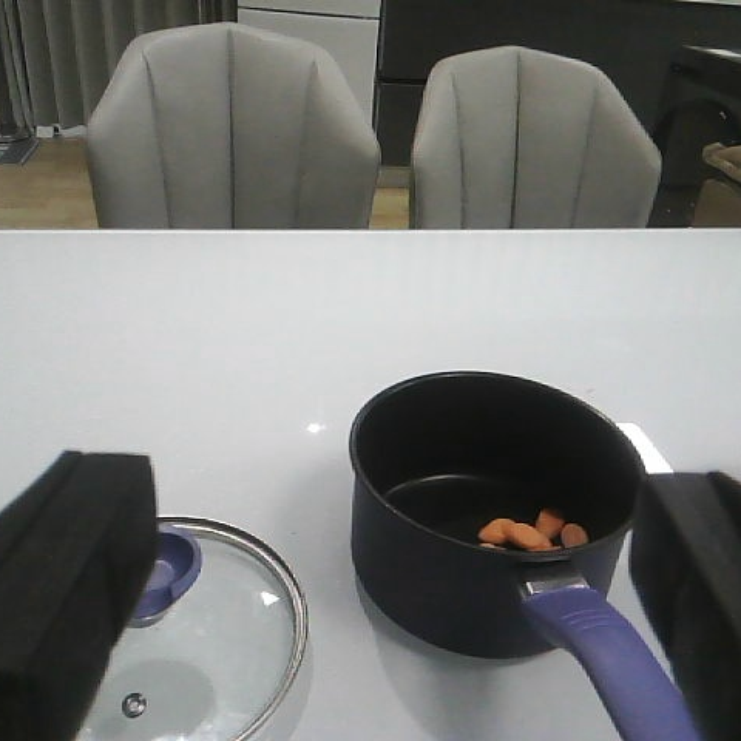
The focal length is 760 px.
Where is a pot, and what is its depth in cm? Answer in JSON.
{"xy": [462, 448], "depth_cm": 52.8}
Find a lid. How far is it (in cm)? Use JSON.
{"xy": [204, 672], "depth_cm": 39.7}
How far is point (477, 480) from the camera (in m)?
0.538
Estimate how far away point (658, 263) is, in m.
0.945
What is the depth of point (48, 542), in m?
0.085
